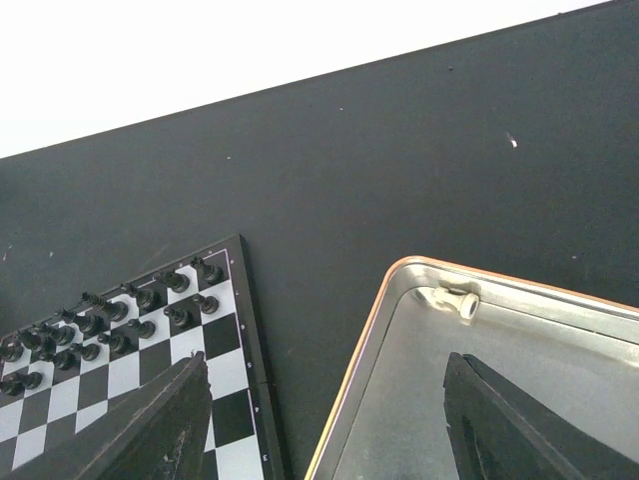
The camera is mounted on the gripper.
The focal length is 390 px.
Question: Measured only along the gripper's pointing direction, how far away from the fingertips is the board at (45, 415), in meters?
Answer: 0.160 meters

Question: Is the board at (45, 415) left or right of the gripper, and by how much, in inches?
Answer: left by 9.5 inches

